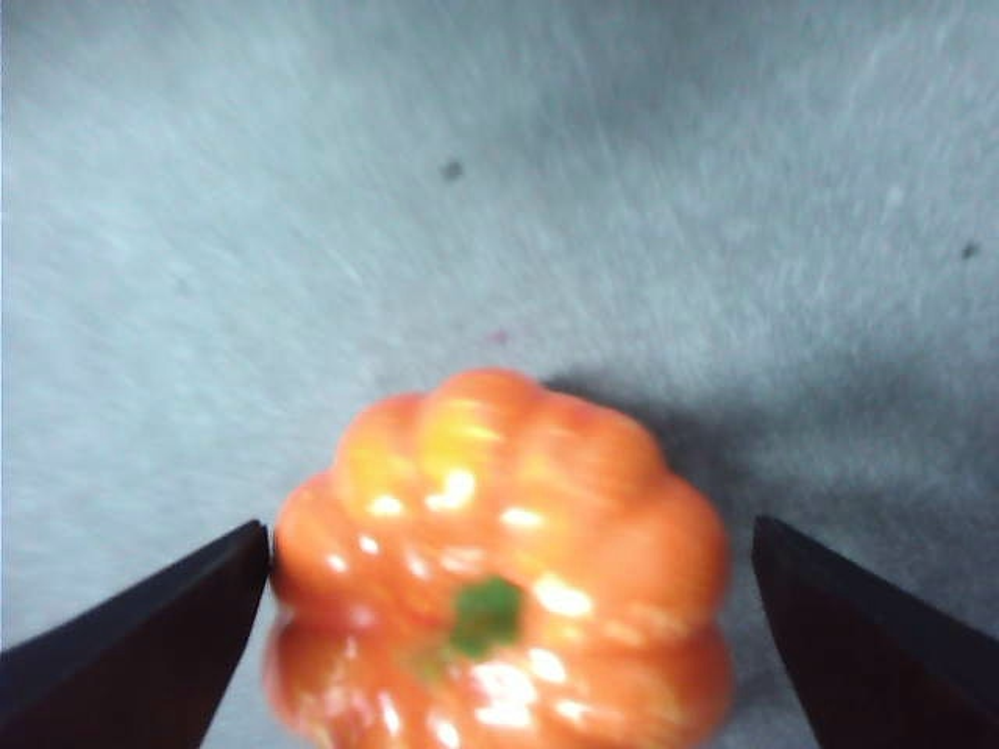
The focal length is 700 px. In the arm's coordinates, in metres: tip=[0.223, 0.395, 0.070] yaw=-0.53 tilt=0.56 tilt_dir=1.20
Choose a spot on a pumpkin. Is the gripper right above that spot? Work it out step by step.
Pumpkin: at (500, 482)
Where the gripper would land: (517, 541)
Offset right in the image ~ -0.001 m
Offset up in the image ~ 0.010 m
Image right, in the arm's axes = (cos(yaw), sin(yaw)) = (cos(-0.53), sin(-0.53)) = (0.863, -0.506)
Image up, in the arm's axes = (-sin(yaw), cos(yaw)) = (0.506, 0.863)
Move = offset right * image right + offset up * image up = -0.001 * (0.863, -0.506) + 0.010 * (0.506, 0.863) = (0.004, 0.009) m
New position = tip + move = (0.223, 0.395) + (0.004, 0.009) = (0.227, 0.404) m
Length of the move = sqrt(0.004**2 + 0.009**2) = 0.010 m
Lined up (within 0.02 m)? 0.010 < 0.02, so yes
